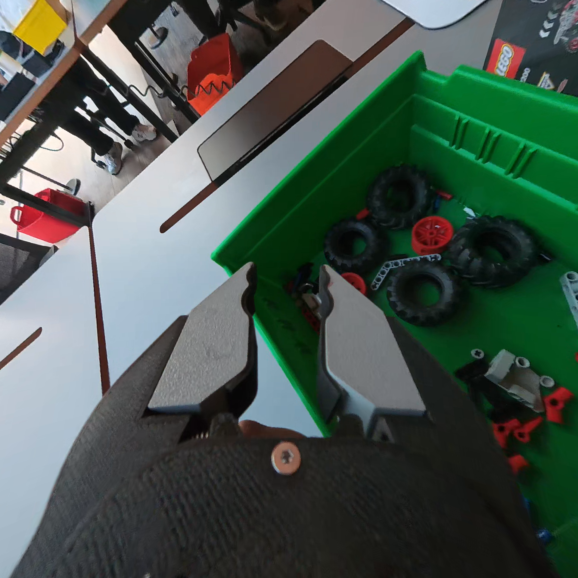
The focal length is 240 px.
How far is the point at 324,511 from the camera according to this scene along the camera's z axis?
4.3 cm

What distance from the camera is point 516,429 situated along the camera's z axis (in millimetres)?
167

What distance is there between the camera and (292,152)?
33.0 centimetres

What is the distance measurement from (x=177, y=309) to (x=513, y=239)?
36.4 cm

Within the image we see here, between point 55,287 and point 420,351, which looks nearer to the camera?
point 420,351

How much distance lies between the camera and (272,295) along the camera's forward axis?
0.741 ft

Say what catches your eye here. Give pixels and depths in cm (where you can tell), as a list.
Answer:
- green bin (312,200): 21.2 cm
- grey bent beam (388,265)
- red wheel hub (431,234): 21.5 cm

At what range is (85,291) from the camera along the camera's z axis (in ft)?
1.429

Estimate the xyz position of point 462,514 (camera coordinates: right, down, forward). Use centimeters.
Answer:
(3.1, 4.0, 4.3)

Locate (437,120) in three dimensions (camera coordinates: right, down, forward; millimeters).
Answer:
(116, -132, 190)

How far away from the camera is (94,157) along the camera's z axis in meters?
2.141

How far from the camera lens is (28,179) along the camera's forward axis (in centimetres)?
291.5

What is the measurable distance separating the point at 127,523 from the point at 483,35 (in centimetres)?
45.4

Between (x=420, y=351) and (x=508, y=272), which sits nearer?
(x=420, y=351)

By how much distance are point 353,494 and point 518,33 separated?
34.9 centimetres

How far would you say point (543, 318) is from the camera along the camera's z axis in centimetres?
18.1

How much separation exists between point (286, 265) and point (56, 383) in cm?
44.1

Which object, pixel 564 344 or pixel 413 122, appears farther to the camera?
pixel 413 122
